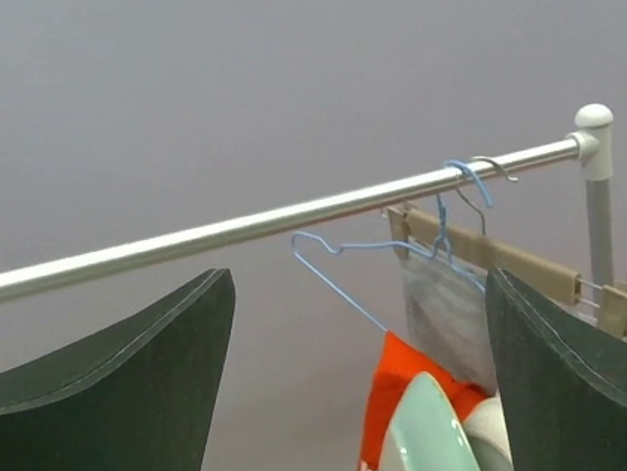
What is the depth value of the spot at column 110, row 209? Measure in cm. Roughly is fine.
Somewhere near 67 centimeters.
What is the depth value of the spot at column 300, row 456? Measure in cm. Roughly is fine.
Somewhere near 84 centimeters.
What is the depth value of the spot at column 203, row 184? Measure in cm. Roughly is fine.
Somewhere near 67 centimeters.
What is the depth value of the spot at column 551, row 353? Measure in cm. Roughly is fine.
Somewhere near 9 centimeters.
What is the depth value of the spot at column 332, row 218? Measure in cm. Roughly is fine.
Somewhere near 44 centimeters.
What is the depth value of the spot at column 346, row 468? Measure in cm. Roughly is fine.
Somewhere near 85 centimeters.
